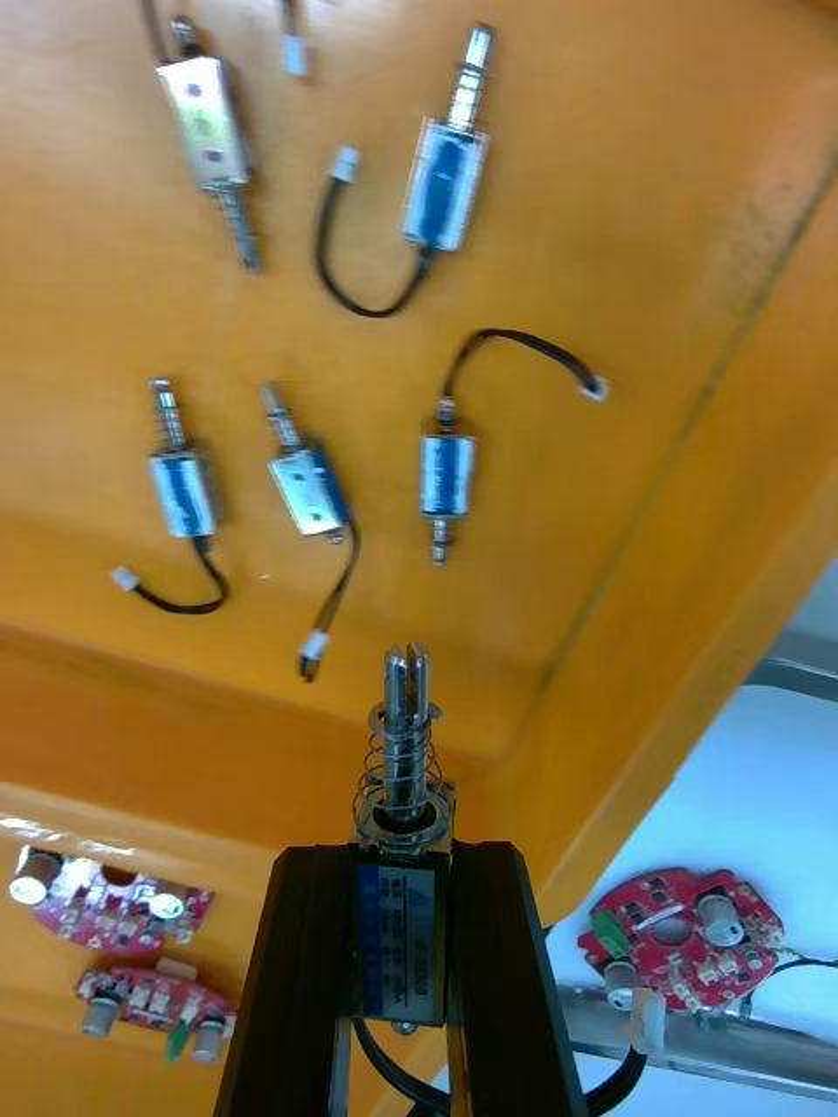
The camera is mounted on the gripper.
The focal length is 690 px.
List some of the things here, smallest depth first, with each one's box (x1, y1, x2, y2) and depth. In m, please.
- red circuit board: [33, 857, 213, 955], 0.329 m
- red circuit board: [578, 869, 784, 1012], 0.334 m
- red circuit board: [77, 967, 236, 1035], 0.366 m

